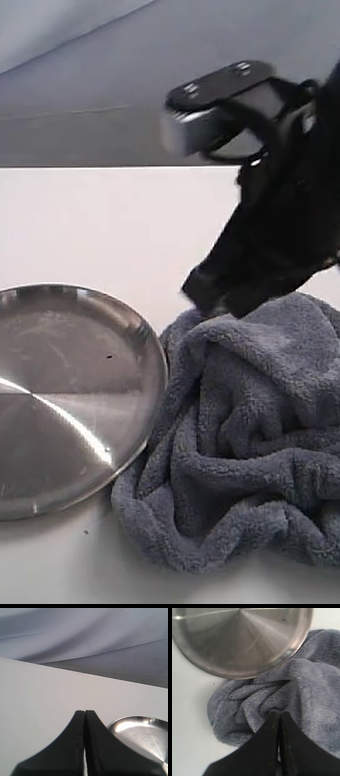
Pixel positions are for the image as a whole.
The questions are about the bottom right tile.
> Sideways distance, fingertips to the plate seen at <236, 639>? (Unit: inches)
From here, 2.8 in left.
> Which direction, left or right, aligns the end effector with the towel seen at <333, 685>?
Looks like right.
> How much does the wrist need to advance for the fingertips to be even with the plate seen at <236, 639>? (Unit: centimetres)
Still 21.6 cm.
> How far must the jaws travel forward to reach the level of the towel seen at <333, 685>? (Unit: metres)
I'd say 0.090 m.
